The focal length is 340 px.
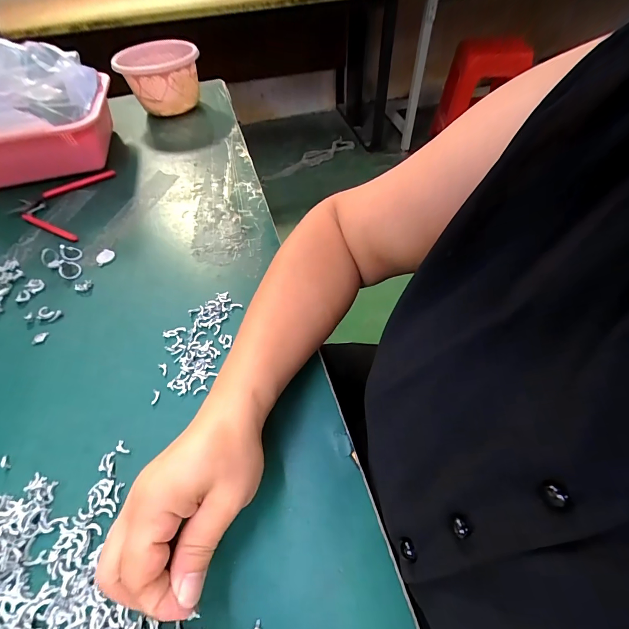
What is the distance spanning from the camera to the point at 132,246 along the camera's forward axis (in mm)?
420

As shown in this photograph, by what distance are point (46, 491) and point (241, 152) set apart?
0.497 m

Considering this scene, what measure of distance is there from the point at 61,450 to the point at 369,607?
0.840 ft

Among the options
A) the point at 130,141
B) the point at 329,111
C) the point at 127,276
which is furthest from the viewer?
the point at 329,111

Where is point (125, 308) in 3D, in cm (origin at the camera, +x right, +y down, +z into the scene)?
(-20.4, -0.7, 36.3)

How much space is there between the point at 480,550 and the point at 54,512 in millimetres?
282

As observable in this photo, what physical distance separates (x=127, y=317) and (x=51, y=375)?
83 mm

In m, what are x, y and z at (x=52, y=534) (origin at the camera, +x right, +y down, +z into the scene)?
(-0.184, 0.154, 0.235)

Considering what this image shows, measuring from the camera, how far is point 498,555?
0.146m

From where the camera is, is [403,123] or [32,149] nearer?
[32,149]

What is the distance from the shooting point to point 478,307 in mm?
192

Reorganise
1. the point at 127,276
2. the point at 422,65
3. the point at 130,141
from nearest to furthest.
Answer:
the point at 127,276
the point at 130,141
the point at 422,65

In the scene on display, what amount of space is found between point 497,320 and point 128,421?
286mm

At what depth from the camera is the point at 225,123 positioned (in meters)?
0.593

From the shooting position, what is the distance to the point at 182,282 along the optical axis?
1.231 ft

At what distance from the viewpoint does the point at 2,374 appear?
1.039 feet

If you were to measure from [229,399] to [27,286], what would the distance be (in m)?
0.321

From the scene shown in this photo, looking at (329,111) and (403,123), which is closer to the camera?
(403,123)

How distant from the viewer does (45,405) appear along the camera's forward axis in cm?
29.3

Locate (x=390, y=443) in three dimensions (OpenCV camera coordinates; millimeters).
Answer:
(50, 84, 218)

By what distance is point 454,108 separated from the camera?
6.207 ft

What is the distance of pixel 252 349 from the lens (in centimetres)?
24.9

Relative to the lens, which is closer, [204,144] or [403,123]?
[204,144]
